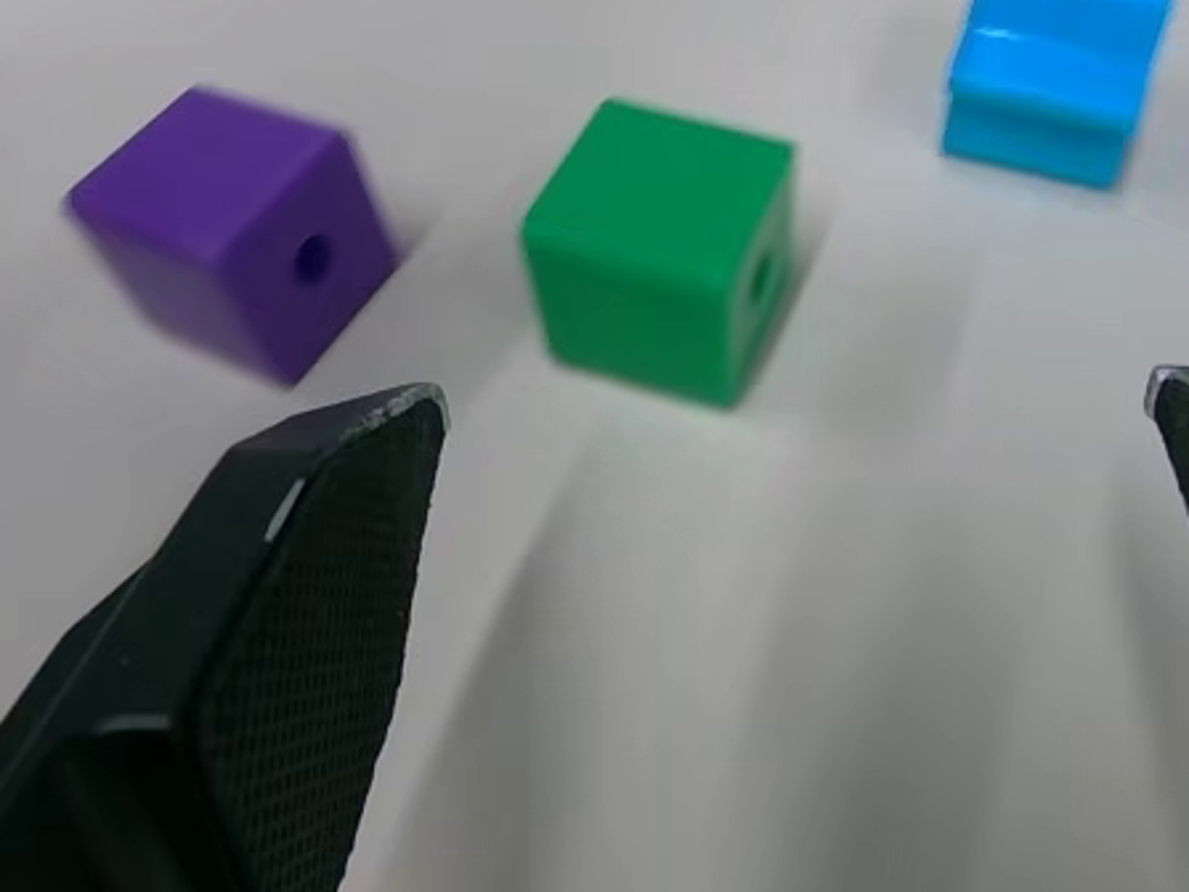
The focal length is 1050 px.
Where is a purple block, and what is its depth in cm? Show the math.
Location: (234, 221)
Edges: (154, 118), (336, 332)
Size in pixels = sqrt((336 - 154)^2 + (332 - 118)^2) = 281 px
Physical size ≈ 3.8 cm
Distance from the camera = focal length * physical size / size in pixels = 1050 * 3.8 / 281 = 14.2 cm
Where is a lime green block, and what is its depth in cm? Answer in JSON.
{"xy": [659, 229], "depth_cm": 12.8}
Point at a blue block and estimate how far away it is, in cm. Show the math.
Location: (1060, 43)
Edges: (958, 49), (1144, 91)
Size in pixels = sqrt((1144 - 958)^2 + (91 - 49)^2) = 191 px
Physical size ≈ 2.8 cm
Distance from the camera = focal length * physical size / size in pixels = 1050 * 2.8 / 191 = 15.4 cm
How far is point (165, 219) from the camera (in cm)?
13.3
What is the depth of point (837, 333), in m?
0.153
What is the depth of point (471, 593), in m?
0.130
